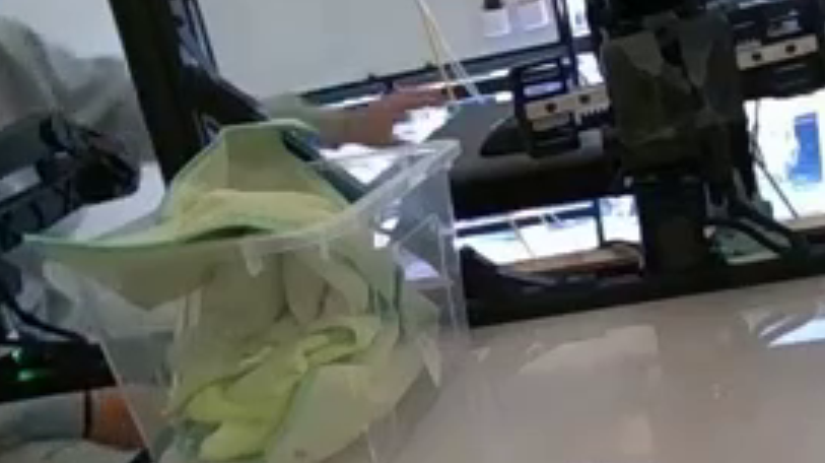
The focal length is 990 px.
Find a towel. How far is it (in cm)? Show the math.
Location: (302, 342)
Endpoints: (174, 179), (350, 447)
Size in pixels = sqrt((350 - 174)^2 + (447 - 179)^2) = 321 px
True size: about 17.4 cm
Distance = focal length * true size / size in pixels = 990 * 17.4 / 321 = 53.7 cm
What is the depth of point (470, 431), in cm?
59.6
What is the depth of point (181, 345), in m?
0.539
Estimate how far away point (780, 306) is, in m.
0.698
